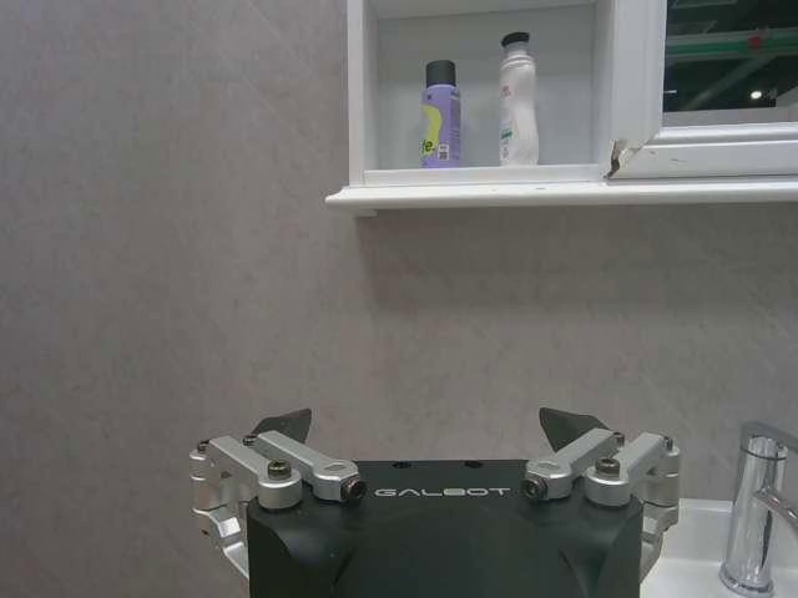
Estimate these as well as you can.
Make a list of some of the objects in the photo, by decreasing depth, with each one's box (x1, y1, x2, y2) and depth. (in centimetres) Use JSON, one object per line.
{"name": "white sink", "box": [641, 500, 798, 598], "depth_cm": 58.8}
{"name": "chrome faucet", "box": [721, 422, 798, 598], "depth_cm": 54.7}
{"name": "purple bottle", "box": [421, 60, 461, 168], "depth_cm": 53.9}
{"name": "white bottle", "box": [500, 32, 540, 166], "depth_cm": 53.5}
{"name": "white wall cabinet", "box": [327, 0, 798, 213], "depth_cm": 51.4}

